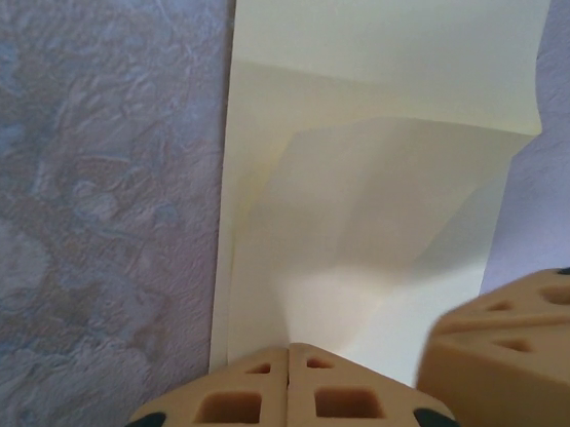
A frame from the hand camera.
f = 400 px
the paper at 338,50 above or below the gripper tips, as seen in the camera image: above
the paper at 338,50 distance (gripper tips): 7.0 cm
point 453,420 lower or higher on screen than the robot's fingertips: lower
